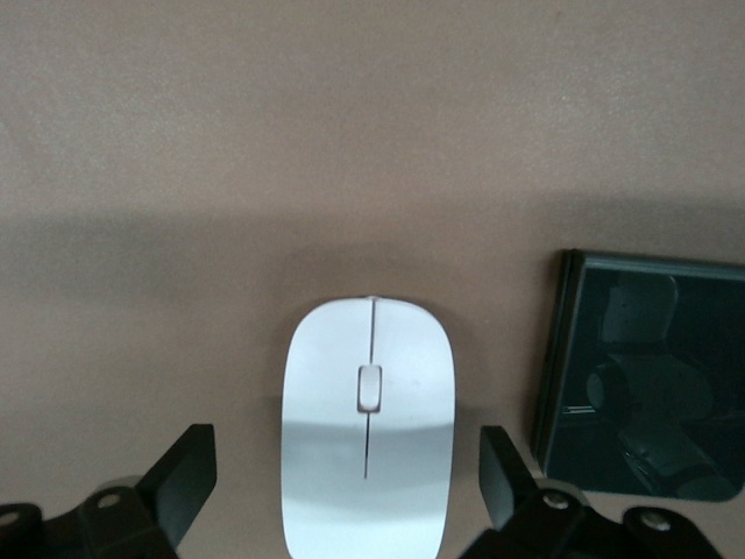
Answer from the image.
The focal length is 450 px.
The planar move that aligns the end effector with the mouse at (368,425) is 0.8 centimetres to the right and 1.9 centimetres up.
